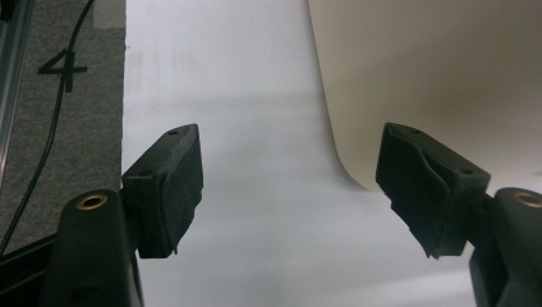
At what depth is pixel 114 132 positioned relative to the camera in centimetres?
79.8

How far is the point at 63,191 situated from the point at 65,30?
0.52 metres

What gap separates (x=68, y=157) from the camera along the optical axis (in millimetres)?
760

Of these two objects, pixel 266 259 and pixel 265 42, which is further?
pixel 265 42

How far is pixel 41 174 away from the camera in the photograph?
0.74 metres

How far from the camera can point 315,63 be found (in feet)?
0.66

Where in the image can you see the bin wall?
(436, 83)

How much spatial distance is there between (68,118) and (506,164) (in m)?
0.96

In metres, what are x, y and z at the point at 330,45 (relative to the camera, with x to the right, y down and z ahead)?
(0.043, -0.079, 0.202)

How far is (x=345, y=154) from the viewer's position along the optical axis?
6.89 inches

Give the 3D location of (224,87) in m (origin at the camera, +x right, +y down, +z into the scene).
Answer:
(-0.031, -0.044, 0.187)

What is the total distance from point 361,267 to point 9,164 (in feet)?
3.10

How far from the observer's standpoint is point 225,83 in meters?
0.19

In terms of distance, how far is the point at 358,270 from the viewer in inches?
6.45

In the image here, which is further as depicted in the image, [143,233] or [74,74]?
[74,74]

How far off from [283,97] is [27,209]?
840 mm

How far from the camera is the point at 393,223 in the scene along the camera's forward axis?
17.5cm

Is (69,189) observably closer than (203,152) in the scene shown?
No
